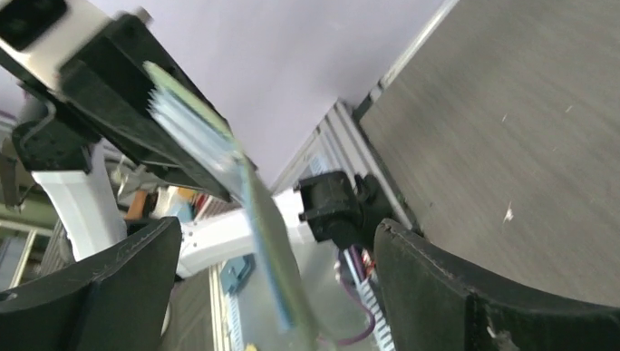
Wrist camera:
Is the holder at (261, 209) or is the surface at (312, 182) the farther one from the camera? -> the surface at (312, 182)
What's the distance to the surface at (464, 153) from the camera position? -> approximately 0.520 m
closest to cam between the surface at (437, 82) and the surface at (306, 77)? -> the surface at (437, 82)
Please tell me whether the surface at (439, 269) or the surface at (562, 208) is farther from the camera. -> the surface at (562, 208)
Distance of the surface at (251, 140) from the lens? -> approximately 0.810 m
